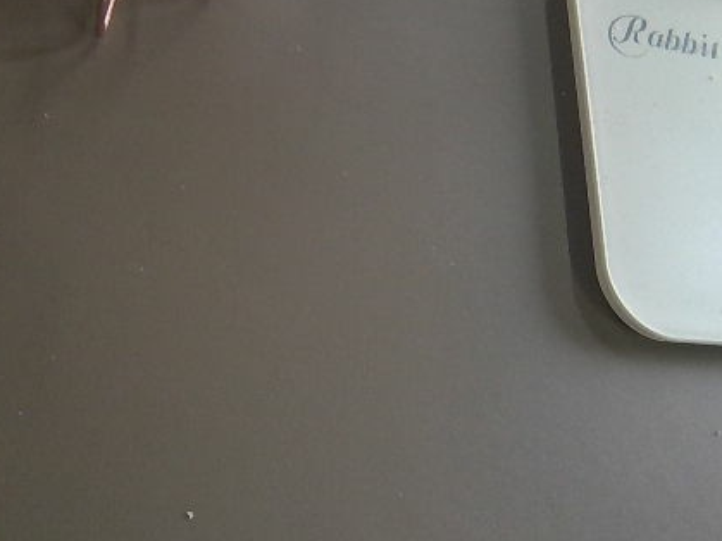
What's the 3D distance pixel [155, 171] to pixel [510, 157]? Round it. They're about 17 cm apart.
For this image, determine the depth of pixel [342, 288]. Round it. Estimated at 34 cm.
What distance is pixel [333, 92] from the camera at? Round it. About 37 cm.
Find how much deeper pixel [510, 157] is than pixel [155, 171] in this image. Round it. 6 cm farther.
From the camera, how far is pixel [273, 217]? Round it. Pixel [273, 217] sits about 34 cm away.
What's the camera depth reading for pixel [616, 407]? Round it. Depth: 38 cm.
Estimate the distance between the camera and pixel [533, 460]. Round it. Approximately 35 cm.
Give an estimate of the distance between pixel [273, 217] and pixel [333, 92]. Round it. I get 7 cm.
